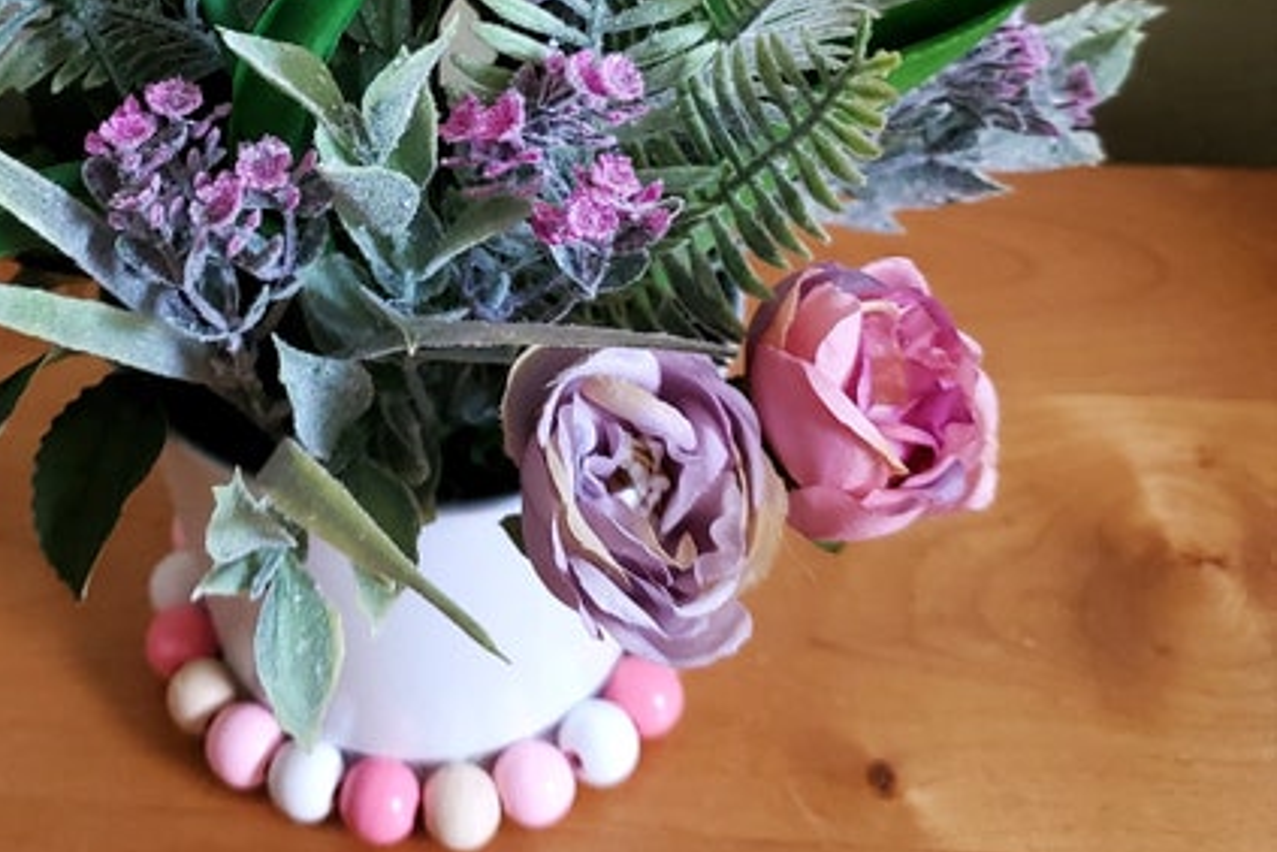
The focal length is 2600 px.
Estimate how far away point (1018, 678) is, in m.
0.604
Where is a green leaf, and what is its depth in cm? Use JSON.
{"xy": [43, 315], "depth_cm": 44.3}
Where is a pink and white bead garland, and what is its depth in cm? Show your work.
Position in the image: (393, 781)
Edge pixels: (170, 702), (623, 781)
Size in pixels = √((623 - 170)² + (781 - 702)²) = 460 px
Actual size ≈ 10.3 cm
Depth = focal length × actual size / size in pixels = 2600 × 10.3 / 460 = 58.2 cm
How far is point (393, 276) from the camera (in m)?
0.461
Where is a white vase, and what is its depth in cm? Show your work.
Position in the image: (427, 648)
Edge pixels: (185, 539), (590, 696)
Size in pixels = √((590 - 185)² + (696 - 539)²) = 434 px
Actual size ≈ 9.4 cm
Depth = focal length × actual size / size in pixels = 2600 × 9.4 / 434 = 56.3 cm
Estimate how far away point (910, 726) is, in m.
0.597
